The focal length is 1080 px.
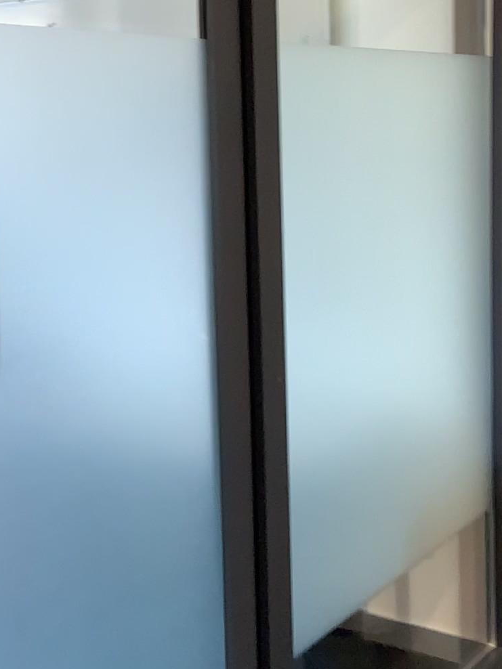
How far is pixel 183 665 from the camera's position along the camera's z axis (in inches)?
78.6

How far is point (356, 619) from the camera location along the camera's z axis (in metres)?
3.19

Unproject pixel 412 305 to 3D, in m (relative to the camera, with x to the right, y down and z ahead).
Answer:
(0.38, -0.07, 2.58)

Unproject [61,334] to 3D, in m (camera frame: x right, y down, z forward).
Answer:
(-0.29, 0.00, 1.66)

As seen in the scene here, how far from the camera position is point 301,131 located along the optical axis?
2086 mm

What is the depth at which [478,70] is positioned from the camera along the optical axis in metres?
2.89

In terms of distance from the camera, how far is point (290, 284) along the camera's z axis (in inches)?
82.2

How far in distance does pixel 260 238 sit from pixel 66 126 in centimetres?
48

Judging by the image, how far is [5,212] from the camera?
1.55m

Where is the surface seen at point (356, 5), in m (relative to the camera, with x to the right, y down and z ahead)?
(0.31, -0.96, 3.08)

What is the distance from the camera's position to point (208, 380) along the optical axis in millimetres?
1982

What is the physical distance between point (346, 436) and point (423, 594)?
43.1 inches

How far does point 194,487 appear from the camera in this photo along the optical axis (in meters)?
1.98

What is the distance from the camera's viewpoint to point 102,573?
5.86 feet
